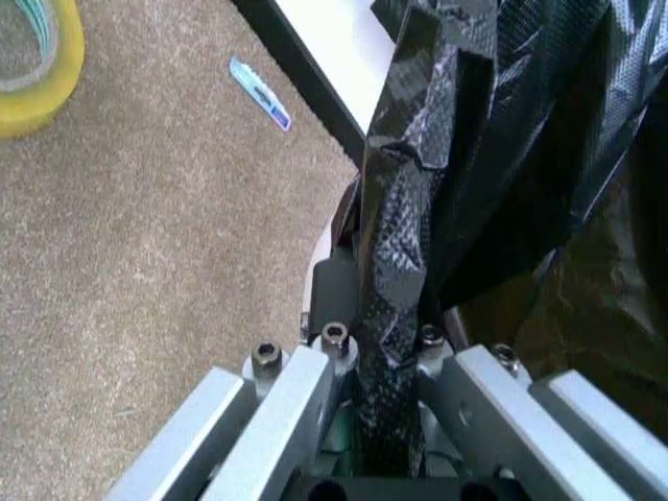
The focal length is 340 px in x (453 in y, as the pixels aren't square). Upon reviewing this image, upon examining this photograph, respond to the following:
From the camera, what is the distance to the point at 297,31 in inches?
18.55

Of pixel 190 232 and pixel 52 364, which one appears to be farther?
pixel 190 232

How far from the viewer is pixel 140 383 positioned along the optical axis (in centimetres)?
35.4

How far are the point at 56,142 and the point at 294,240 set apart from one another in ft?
0.964

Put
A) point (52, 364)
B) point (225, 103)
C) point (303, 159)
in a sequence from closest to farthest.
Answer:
point (52, 364) → point (225, 103) → point (303, 159)

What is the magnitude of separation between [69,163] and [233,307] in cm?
20.5

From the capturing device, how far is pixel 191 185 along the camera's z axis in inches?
15.73

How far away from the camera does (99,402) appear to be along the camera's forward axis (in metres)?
0.325

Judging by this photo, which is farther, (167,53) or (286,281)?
(286,281)

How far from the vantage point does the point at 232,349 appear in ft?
1.421

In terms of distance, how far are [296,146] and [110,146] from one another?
0.256m

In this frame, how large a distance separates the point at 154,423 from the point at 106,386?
0.198ft

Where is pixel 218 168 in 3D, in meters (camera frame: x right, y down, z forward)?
(-0.140, -0.080, 0.427)

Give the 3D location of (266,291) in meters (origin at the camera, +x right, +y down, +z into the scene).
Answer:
(-0.088, 0.040, 0.474)

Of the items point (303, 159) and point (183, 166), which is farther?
point (303, 159)

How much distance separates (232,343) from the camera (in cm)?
43.3

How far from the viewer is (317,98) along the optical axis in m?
0.543

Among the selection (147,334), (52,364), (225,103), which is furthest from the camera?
(225,103)

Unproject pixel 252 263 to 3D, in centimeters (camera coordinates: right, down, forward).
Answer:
(-10.5, 1.0, 45.8)

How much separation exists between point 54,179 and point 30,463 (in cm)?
18.2

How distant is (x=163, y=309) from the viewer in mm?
373

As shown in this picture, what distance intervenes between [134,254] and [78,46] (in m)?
0.149

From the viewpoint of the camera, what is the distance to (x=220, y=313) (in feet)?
1.385
